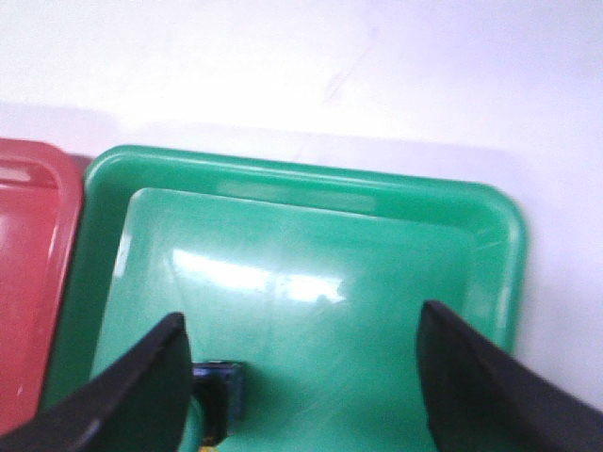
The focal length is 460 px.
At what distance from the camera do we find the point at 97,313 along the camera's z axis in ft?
0.936

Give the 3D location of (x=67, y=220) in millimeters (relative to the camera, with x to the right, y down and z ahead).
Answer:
(-132, 3, 267)

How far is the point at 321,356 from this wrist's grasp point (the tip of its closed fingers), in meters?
0.159

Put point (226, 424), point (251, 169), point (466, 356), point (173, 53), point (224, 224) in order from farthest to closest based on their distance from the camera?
point (173, 53) → point (224, 224) → point (251, 169) → point (226, 424) → point (466, 356)

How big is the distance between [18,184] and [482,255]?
0.979ft

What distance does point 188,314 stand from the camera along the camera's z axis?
284 millimetres

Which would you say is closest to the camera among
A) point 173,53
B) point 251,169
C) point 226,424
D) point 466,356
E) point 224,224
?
point 466,356

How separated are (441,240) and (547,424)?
20.3 centimetres

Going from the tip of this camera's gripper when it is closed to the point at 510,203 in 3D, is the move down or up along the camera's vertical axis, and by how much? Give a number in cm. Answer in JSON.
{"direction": "up", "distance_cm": 3.8}

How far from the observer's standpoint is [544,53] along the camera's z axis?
0.889 feet

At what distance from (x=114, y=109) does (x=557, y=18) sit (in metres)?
0.281

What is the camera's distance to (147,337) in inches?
3.99

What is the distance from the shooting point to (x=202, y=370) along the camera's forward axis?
254mm

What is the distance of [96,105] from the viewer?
318mm

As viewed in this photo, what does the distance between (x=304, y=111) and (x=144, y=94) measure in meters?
0.110

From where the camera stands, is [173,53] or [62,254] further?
[173,53]

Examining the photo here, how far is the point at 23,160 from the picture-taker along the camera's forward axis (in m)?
0.289

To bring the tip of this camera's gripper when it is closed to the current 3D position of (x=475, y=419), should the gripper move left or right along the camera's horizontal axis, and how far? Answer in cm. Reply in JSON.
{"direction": "right", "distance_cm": 3.3}

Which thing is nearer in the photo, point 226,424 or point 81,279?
point 226,424

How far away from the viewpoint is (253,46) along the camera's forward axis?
303 mm

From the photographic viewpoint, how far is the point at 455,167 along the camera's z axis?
0.882ft

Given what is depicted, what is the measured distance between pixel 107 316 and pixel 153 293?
3.2 cm

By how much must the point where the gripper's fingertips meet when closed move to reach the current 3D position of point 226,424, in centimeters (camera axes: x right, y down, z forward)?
(-4.0, 7.5, 12.2)

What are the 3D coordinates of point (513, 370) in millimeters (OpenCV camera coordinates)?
(38, 27, 82)

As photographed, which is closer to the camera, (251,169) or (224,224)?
(251,169)

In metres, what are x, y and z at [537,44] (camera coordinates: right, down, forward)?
(0.139, -0.099, 0.272)

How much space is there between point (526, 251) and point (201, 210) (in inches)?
7.31
